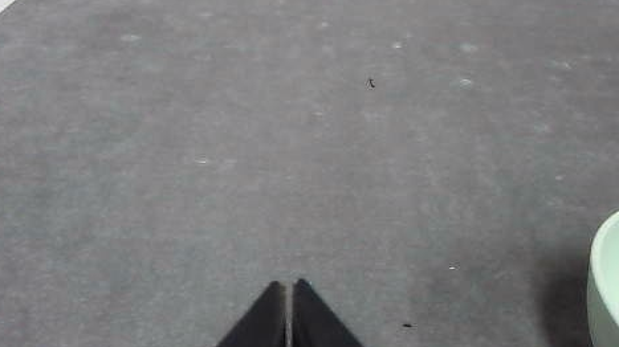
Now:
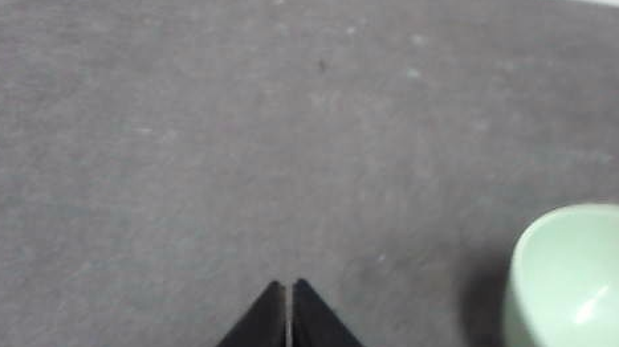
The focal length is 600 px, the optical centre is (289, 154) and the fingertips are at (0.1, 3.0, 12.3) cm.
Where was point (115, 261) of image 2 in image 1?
[187, 289]
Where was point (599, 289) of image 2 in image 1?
out of view
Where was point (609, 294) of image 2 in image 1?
out of view
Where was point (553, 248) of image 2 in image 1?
out of view
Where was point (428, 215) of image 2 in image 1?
[497, 221]
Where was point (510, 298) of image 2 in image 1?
[593, 298]
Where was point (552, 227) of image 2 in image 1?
out of view
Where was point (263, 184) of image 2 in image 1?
[323, 204]
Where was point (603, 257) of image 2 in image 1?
out of view
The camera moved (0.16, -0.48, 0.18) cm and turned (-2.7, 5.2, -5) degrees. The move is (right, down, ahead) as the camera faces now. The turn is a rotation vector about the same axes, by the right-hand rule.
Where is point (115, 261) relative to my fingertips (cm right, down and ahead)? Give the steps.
Match in image 1: (187, 289)
Lens distortion: small
Corrected for the turn = (187, 289) rotated by (2.7, -5.2, 5) degrees = (121, 250)
Parallax in y = 250 − 261 = -11 px
Pixels from centre = 250 − 154 = 96 px
Depth = (focal length × move down − pixels from centre × move ahead) / parallax = (600 × (-0.48) − 96 × 0.18) / (-11) = (-288 − 17.28) / (-11) = -305.28 / (-11) = 27.8 cm
Right of the camera = (x − centre x) × depth / focal length = (115 − 289) × 27.8 / 600 = -8.1 cm
Down from the camera = (y − centre y) × depth / focal length = (261 − 154) × 27.8 / 600 = 5.0 cm
Offset = (right, down, depth) − fingertips = (-8.1, 5.0, 27.8) − (0.1, 3.0, 12.3) = (-8.2, 2.0, 15.5) cm
Between the fingers? no
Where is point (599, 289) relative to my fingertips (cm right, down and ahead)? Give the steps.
Match in image 1: out of view, so can't triangulate
Depth ≈ 28.7 cm
Right of the camera = (x − centre x) × depth / focal length = (599 − 289) × 28.7 / 600 = 14.8 cm
Down from the camera = (y − centre y) × depth / focal length = (289 − 154) × 28.7 / 600 = 6.5 cm
Offset = (right, down, depth) − fingertips = (14.8, 6.5, 28.7) − (0.1, 3.0, 12.3) = (14.7, 3.5, 16.4) cm
Between the fingers? no
